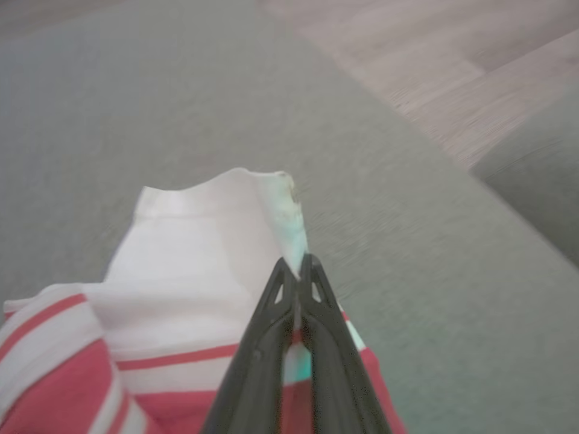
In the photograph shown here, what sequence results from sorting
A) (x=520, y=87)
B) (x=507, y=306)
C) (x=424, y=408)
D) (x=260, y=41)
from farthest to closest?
(x=520, y=87)
(x=260, y=41)
(x=507, y=306)
(x=424, y=408)

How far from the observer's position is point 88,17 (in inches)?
11.47

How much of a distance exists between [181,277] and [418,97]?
0.816m

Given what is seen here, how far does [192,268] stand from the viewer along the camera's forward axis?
14.3cm

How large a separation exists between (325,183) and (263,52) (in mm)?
141

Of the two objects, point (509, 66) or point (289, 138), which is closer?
point (289, 138)

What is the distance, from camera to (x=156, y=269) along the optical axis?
0.468ft

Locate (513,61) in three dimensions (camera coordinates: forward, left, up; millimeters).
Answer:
(852, -639, 446)

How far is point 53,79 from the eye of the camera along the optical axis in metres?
0.237

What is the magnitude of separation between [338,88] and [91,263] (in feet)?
0.656

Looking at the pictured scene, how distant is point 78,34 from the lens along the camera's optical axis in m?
0.275

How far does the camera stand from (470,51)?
0.872m

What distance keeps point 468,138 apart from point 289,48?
620 mm

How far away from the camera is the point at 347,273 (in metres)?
0.149

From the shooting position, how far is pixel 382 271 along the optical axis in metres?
0.150

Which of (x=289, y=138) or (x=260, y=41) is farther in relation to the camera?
(x=260, y=41)

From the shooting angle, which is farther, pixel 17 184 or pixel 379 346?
pixel 17 184

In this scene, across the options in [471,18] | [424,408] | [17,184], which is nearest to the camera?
[424,408]

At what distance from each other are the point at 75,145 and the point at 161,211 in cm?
8.7

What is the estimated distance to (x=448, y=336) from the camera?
134 mm

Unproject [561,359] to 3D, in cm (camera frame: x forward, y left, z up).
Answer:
(13.0, -13.0, -6.8)

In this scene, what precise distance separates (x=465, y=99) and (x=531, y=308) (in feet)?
2.591

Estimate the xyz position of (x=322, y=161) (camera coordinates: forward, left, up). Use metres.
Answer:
(0.189, -0.021, 0.035)
